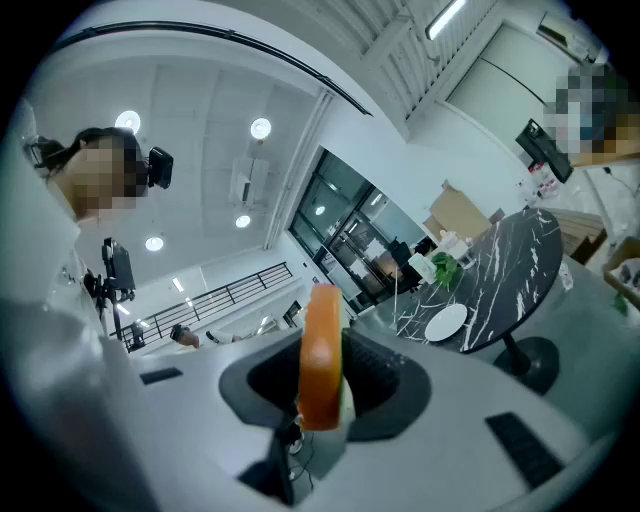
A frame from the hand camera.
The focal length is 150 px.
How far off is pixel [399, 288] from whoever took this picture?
2.43 meters.
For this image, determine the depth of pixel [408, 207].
2.92 meters.
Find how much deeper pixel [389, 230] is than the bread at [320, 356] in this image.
3.60 meters.
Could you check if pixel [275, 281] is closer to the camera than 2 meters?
No.
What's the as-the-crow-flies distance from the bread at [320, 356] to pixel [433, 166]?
3.55 meters.
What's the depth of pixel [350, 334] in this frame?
0.09 meters.
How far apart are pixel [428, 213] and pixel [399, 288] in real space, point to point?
1.67 meters.
